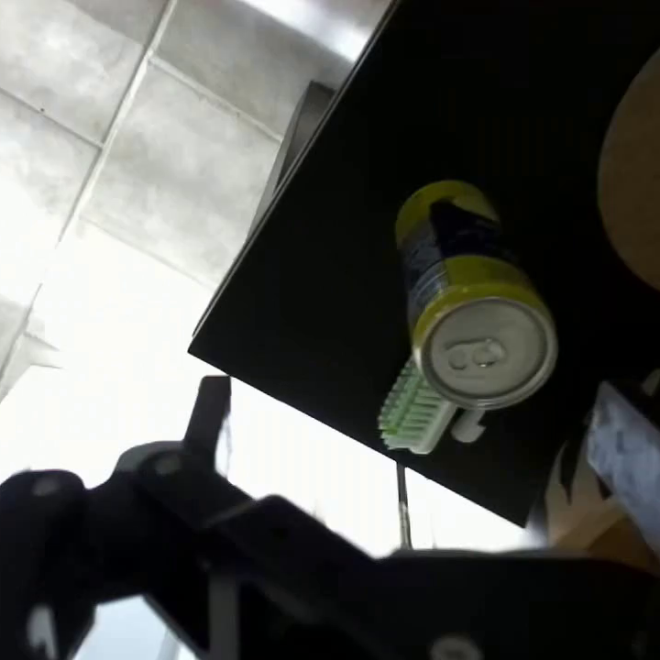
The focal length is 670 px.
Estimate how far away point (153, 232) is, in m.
1.198
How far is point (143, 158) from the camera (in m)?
1.128
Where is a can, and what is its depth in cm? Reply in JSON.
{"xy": [481, 319], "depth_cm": 26.5}
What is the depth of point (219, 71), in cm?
104.4
